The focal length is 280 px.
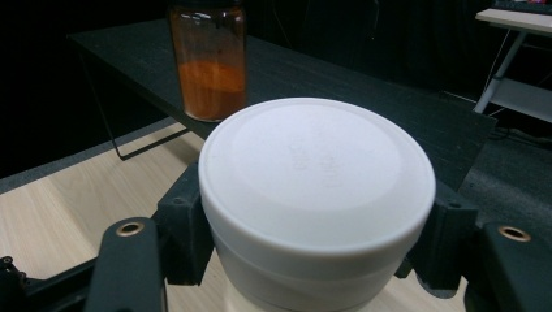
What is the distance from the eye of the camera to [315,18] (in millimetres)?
1674

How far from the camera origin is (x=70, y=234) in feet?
1.246

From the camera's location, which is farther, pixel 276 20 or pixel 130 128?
pixel 276 20

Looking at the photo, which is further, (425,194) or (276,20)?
(276,20)

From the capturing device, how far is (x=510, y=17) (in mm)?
1213

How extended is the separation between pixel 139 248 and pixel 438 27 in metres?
2.393

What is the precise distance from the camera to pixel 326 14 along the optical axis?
5.400ft

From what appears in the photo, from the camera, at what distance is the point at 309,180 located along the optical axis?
69 mm

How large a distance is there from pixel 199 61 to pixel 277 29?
160.3 centimetres

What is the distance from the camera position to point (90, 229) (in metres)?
0.388

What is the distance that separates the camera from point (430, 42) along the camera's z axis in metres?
2.032

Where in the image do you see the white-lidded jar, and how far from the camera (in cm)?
[317,195], 6.5 cm

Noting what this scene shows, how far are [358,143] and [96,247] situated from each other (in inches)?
15.84

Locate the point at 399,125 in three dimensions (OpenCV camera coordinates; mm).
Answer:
(106, -26, 242)

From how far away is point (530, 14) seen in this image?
1277mm

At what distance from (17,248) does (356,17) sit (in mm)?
1722

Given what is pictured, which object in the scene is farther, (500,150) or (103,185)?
(500,150)

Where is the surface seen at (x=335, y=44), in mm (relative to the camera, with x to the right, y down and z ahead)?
(361, -678, 1719)
